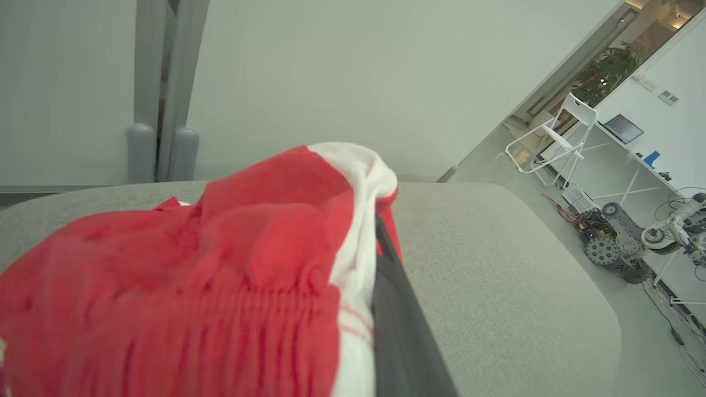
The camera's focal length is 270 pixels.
Prompt: does the camera sit more than 30cm from point x=498, y=267
True or false?
Response: true

Prompt: Camera-to-point x=547, y=165 range? Reply in plain English.
Response: From the lens, point x=547, y=165 is about 305cm away.

Prompt: Is point x=495, y=370 at a shallower depth than point x=560, y=131? True or false?
Response: true

Prompt: Which one is farther, camera-wise: point x=381, y=45 or point x=626, y=146? Reply in plain English.
Response: Seen from the camera, of point x=381, y=45 and point x=626, y=146 the further one is point x=626, y=146.

Prompt: Checking: how far is point x=598, y=119 from my camera right now? Reply in plain English.
Response: In camera coordinates, point x=598, y=119 has a depth of 293cm.

Prompt: Please give distance of point x=495, y=370 from point x=598, y=119. Reply in plain English.
Response: The real-world distance between point x=495, y=370 and point x=598, y=119 is approximately 385cm.

Prompt: How far would I have to move to get from point x=381, y=45 to point x=547, y=165 in a straight line? Reply in plain English.
Response: Measured point to point, point x=381, y=45 and point x=547, y=165 are 333cm apart.

Prompt: Calculate the distance from point x=498, y=267 to point x=626, y=146. Reply in plain English.
Response: As the crow flies, point x=498, y=267 to point x=626, y=146 is 342cm.

